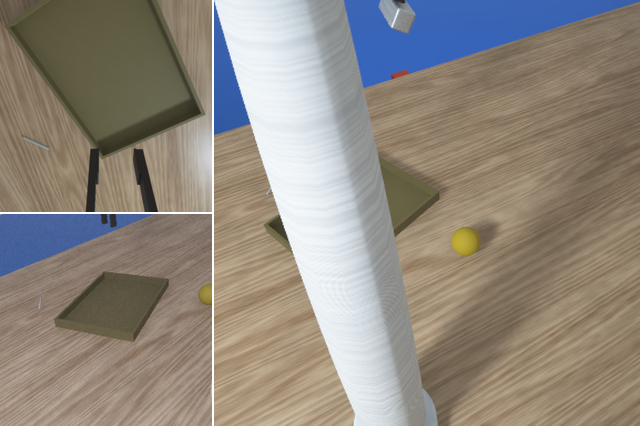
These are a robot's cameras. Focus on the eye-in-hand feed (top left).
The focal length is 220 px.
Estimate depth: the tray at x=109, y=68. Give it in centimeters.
30 cm
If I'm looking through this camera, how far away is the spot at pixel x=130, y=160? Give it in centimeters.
37 cm
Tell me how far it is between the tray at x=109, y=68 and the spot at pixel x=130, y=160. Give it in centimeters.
17 cm
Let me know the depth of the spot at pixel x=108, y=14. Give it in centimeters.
27 cm
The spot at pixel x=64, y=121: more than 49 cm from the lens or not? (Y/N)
N
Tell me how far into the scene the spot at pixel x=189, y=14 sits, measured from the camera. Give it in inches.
11 in
